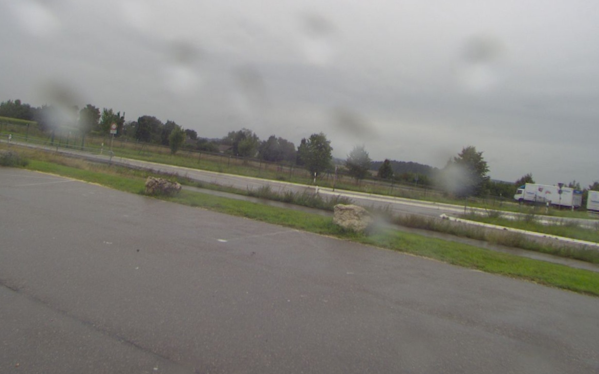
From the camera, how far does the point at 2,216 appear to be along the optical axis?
781 centimetres

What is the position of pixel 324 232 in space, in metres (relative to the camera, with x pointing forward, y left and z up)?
(10.82, -0.51, -0.91)

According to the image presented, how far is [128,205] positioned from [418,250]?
609 centimetres

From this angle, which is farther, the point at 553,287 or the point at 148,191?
the point at 148,191

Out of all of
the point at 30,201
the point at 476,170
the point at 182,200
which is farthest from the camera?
the point at 476,170

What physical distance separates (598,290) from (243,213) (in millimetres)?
7133

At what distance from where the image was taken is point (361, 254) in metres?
8.77

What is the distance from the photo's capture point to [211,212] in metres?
11.6

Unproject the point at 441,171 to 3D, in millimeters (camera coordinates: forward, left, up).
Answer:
(67492, -18454, 2042)

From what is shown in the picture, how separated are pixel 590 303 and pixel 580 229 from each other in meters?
25.6

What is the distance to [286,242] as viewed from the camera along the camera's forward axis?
9059 mm

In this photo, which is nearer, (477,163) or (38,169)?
(38,169)

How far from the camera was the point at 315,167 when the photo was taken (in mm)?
48500

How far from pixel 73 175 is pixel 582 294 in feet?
44.8

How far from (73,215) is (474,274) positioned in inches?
270

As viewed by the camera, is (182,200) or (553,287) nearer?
(553,287)

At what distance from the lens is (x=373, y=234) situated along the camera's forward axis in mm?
10956

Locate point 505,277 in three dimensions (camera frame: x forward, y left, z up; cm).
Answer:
(847, -328, -138)

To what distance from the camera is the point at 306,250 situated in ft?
27.8

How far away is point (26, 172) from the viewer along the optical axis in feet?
48.4

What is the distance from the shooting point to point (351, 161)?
263 ft

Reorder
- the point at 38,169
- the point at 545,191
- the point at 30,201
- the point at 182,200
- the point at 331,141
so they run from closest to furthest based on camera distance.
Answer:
the point at 30,201 < the point at 182,200 < the point at 38,169 < the point at 331,141 < the point at 545,191

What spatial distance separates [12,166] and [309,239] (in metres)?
11.4
